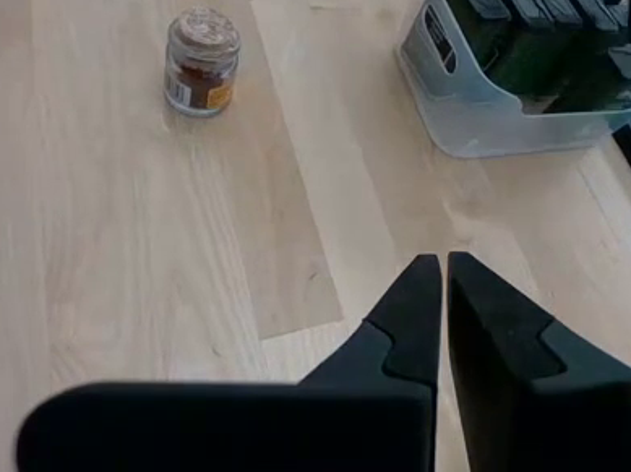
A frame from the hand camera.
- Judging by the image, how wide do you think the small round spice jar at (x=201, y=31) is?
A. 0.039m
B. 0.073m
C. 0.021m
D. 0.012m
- A
